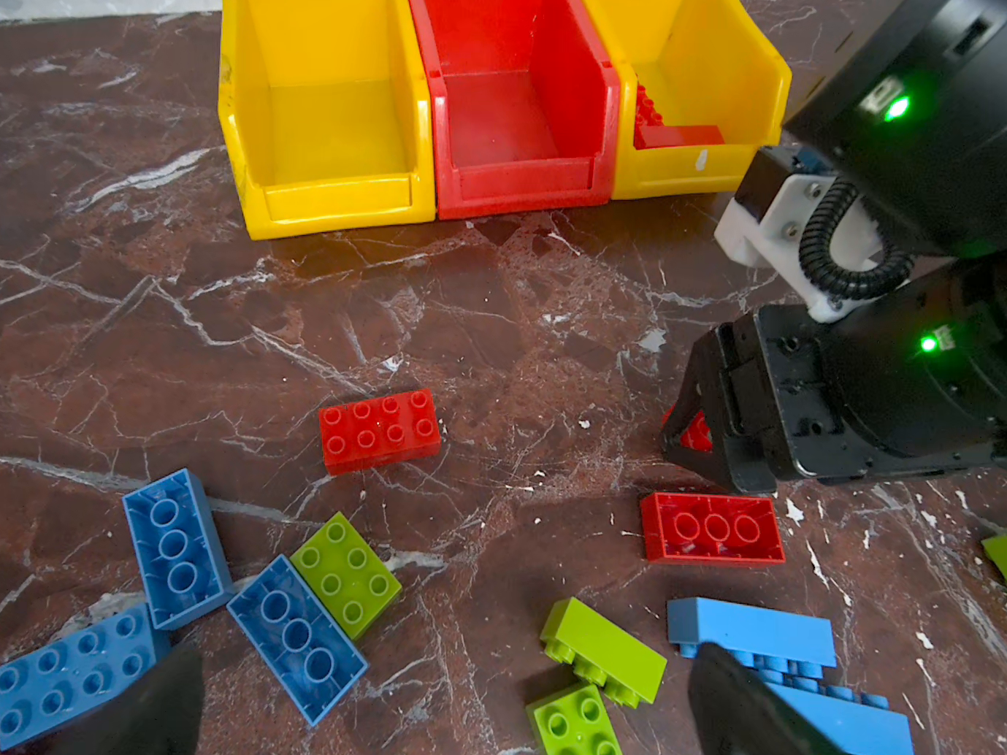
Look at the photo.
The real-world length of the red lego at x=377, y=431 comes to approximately 62 millimeters.
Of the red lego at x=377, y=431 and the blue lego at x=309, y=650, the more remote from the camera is the red lego.
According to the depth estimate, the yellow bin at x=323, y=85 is 406 millimeters from the camera.
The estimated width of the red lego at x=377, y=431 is 35 millimeters.
